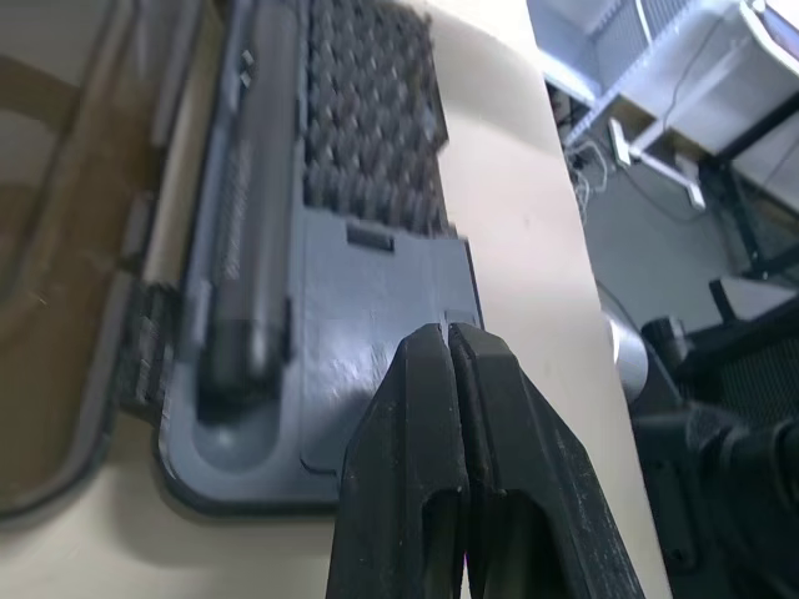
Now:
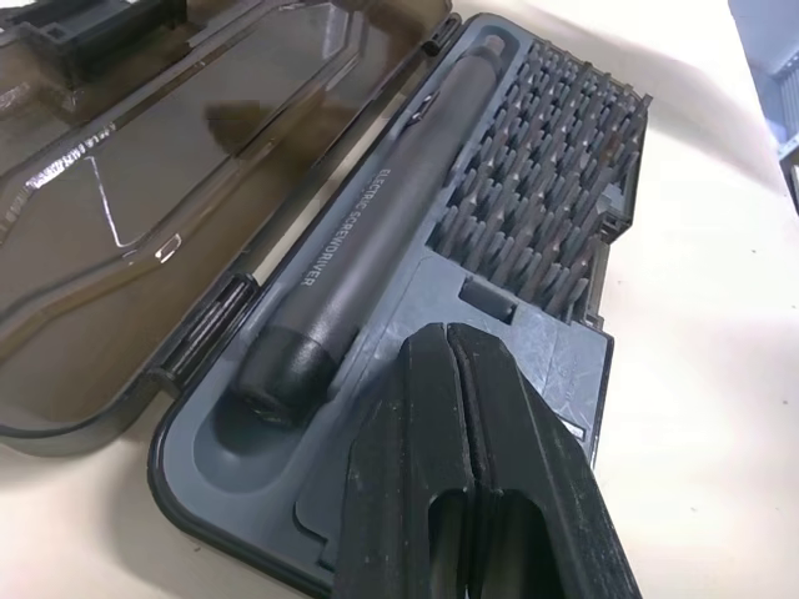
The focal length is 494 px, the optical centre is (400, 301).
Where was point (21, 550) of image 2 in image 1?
out of view
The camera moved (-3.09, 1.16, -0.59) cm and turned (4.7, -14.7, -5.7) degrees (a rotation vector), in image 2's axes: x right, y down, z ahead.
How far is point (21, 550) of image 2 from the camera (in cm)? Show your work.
Match in image 1: out of view, so can't triangulate
Depth ≈ 8.1 cm
